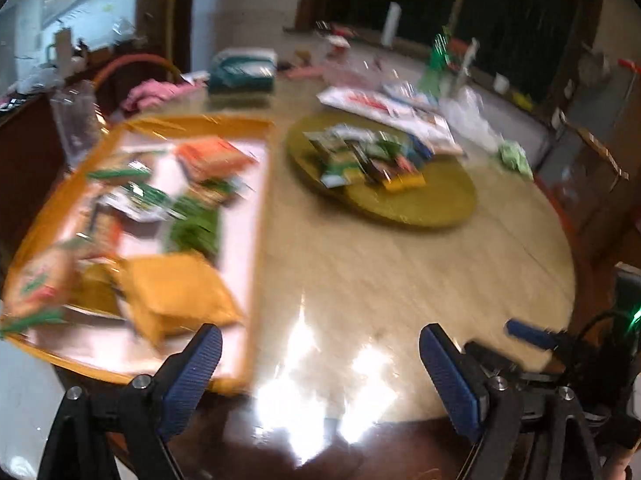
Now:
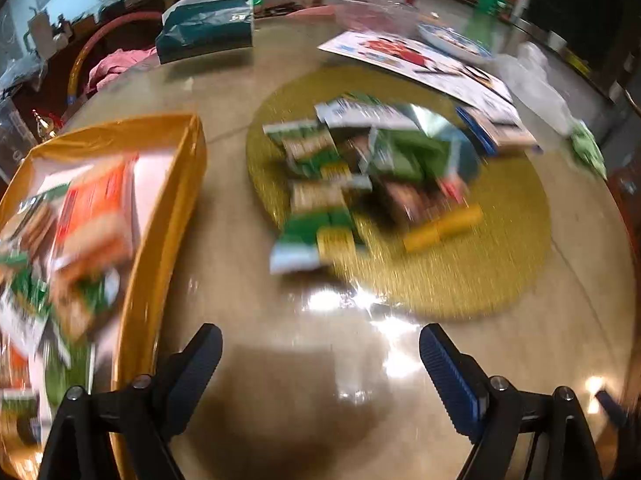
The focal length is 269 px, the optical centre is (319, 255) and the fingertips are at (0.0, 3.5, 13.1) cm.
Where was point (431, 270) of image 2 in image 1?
[400, 204]
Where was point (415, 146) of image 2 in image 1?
[386, 143]
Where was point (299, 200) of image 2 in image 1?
[335, 158]
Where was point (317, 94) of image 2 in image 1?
[323, 125]
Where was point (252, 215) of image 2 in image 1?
[295, 182]
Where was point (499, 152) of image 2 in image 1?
[435, 157]
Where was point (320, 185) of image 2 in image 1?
[344, 154]
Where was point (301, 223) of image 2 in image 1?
[337, 167]
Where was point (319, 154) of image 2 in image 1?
[338, 146]
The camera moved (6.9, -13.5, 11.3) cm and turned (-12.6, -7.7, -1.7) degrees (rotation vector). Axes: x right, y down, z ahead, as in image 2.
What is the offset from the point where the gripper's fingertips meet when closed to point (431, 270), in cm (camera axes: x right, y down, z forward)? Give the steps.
Same point in image 1: (400, 204)
Lens distortion: small
Without the rotation = (400, 204) rotated by (12.6, 7.7, 1.7) degrees = (452, 137)
Shift in y = 137 − 270 = -133 px
Pixels from centre = 137 − 255 = -118 px
Depth = (focal length × move down − pixels from centre × move ahead) ÷ shift = (269 × (-13.5) − (-118) × 11.3) ÷ (-133) = (-3631.5 − (-1333.4)) ÷ (-133) = -2298.1 ÷ (-133) = 17.3 cm
Right of the camera ≈ 7.6 cm
Down from the camera ≈ 1.1 cm
Offset = (right, down, depth) − fingertips = (7.6, 1.1, 17.3) − (0.0, 3.5, 13.1) = (7.6, -2.4, 4.2) cm
Would closing now pinch that exact spot? no
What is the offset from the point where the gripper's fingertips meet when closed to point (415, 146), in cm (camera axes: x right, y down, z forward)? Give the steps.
Same point in image 1: (386, 143)
Lens distortion: too large to triangulate
Estimated depth ≈ 14.8 cm
Right of the camera ≈ 5.9 cm
Down from the camera ≈ -6.7 cm
Offset = (right, down, depth) − fingertips = (5.9, -6.7, 14.8) − (0.0, 3.5, 13.1) = (5.9, -10.2, 1.7) cm
Would closing now pinch that exact spot? no
